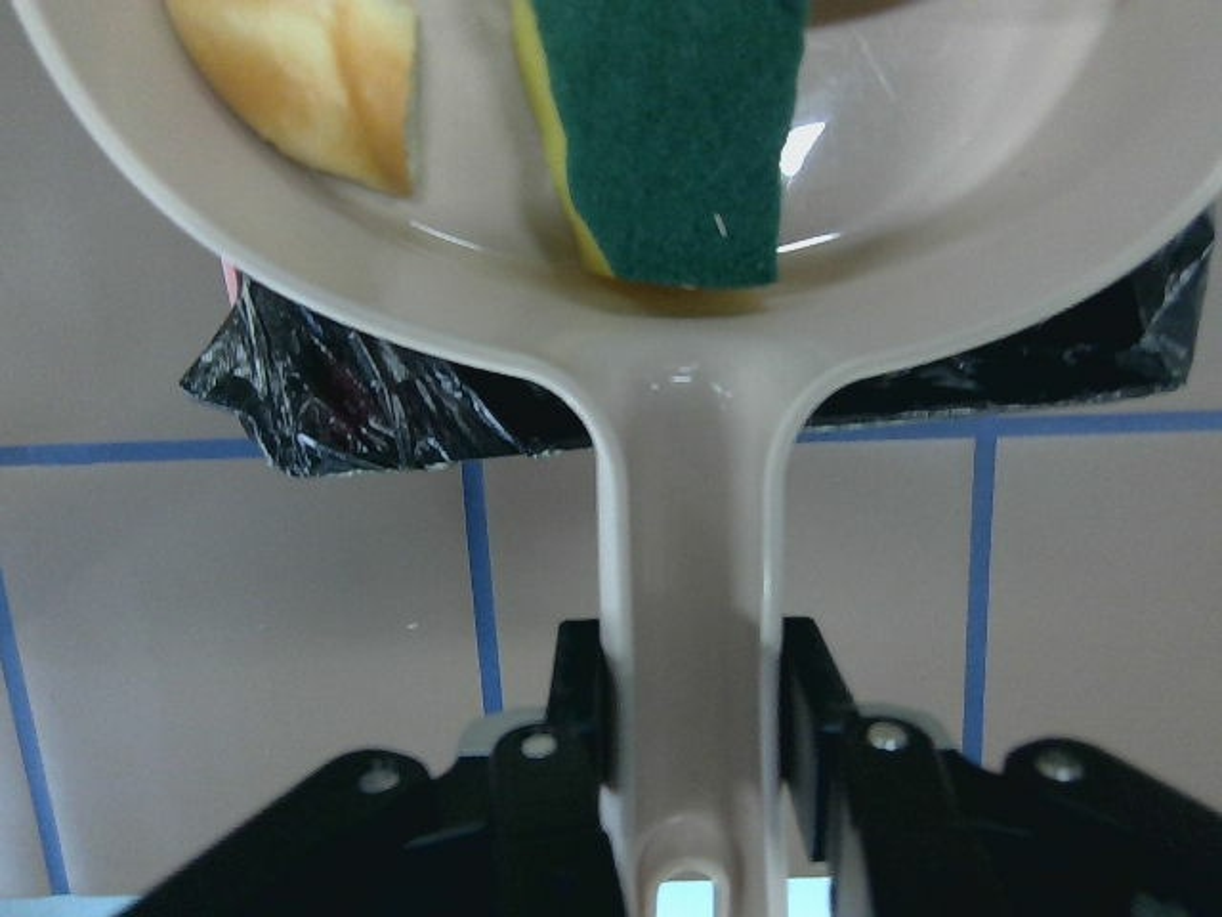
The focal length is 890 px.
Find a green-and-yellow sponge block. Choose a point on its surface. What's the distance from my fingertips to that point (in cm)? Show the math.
Where the fingertips would meet: pixel (690, 673), depth ~ 15.9 cm
Green-and-yellow sponge block: pixel (659, 96), depth ~ 18.4 cm
Forward = object depth - fingertip depth = 18.4 - 15.9 = 2.5 cm
Right of the fingertips ~ -0.5 cm
Down from the fingertips ~ -11.3 cm
Distance = sqrt(forward**2 + right**2 + down**2) = sqrt(2.5**2 + (-0.5)**2 + (-11.3)**2) = 11.6 cm
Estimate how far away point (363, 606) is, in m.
0.43
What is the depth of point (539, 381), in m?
0.16
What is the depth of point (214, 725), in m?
0.45
